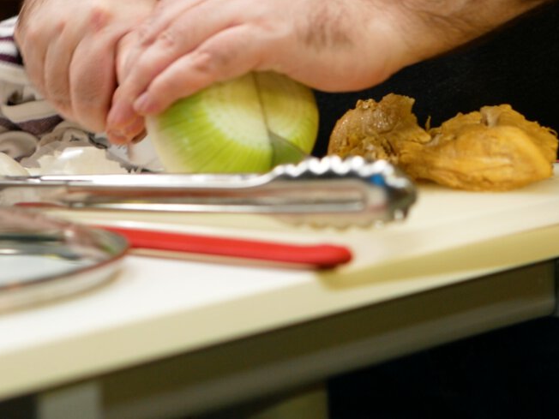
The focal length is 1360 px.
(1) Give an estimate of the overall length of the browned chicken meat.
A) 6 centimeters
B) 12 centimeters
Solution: B
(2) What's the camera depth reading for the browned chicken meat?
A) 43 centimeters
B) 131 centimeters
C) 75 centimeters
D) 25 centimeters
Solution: C
